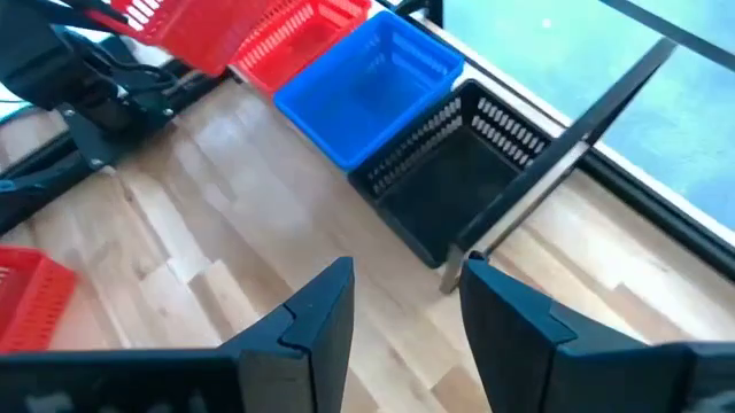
- Would turning the camera left swing it toward or away from the red basket at <37, 281>?
A) toward
B) away from
- A
- Does the right side of the frame lie nearer to the red basket at <37, 281> than the left side does?
A) no
B) yes
- A
